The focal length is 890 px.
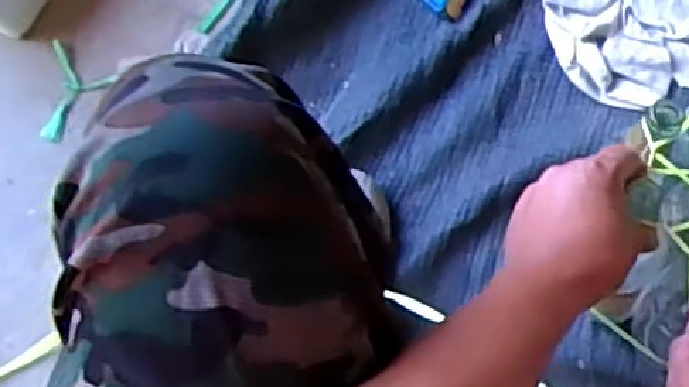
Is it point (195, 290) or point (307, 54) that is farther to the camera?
point (307, 54)

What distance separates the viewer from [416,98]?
93.8 centimetres

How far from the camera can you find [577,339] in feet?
2.760

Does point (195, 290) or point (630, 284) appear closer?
point (195, 290)

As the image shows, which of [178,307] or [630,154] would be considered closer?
[178,307]

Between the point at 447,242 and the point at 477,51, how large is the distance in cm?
20.9

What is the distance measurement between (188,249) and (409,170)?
54.4cm

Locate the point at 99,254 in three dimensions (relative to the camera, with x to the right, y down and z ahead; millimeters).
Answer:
(-103, 25, 403)

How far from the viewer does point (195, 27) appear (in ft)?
3.415

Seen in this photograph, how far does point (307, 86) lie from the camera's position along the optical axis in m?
0.984

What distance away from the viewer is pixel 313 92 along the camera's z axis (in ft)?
3.217

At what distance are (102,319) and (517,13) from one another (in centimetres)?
65.5

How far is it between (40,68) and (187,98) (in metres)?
0.749

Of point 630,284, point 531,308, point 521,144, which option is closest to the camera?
point 531,308

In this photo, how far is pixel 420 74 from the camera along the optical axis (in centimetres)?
93.6

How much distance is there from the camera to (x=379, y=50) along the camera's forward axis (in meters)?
0.971

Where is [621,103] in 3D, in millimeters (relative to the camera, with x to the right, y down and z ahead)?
(286, -92, 893)

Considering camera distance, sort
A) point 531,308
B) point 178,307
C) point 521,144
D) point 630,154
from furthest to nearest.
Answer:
point 521,144 → point 630,154 → point 531,308 → point 178,307

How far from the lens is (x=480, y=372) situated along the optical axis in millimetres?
427

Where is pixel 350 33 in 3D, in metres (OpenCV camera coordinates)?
(0.007, -0.179, 0.989)

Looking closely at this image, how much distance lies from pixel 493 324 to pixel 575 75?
50.4 cm

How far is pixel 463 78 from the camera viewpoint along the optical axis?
0.936m

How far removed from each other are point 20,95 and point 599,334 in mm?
686
